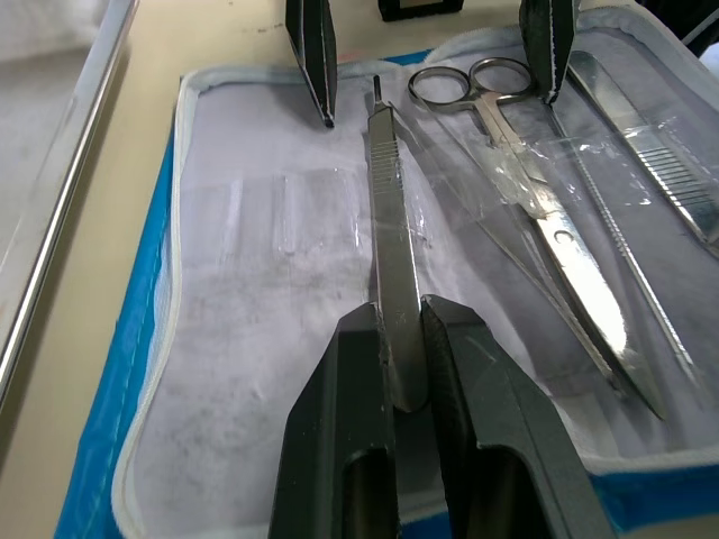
How far do you reckon the slim flat silvery metal handle @ (391,240) is from the surface at (253,160)?
A: 6.6 cm
B: 3.8 cm
A
i need the depth for the slim flat silvery metal handle @ (391,240)
A: 11.5 cm
B: 21.0 cm
A
How far does the camera sit from the surface at (704,431)?
A: 16.3 cm
B: 8.6 cm
B
depth check: the surface at (294,435) beyond the surface at (364,307)?
A: No
B: Yes
A
Which is the closer of the two, the surface at (357,247) or the surface at (253,160)?
A: the surface at (357,247)
B: the surface at (253,160)
A
the camera and the surface at (451,117) more than 9 cm apart?
A: Yes
B: No
A
Based on this photo, what's the distance between the surface at (357,247) and the surface at (451,117)?
A: 6.3 cm
B: 26.2 cm
C: 12.8 cm
D: 3.1 cm
A
From this vantage point, how far off is the surface at (280,229)?
A: 13.3 cm
B: 7.4 cm
C: 43.0 cm
D: 23.9 cm
A
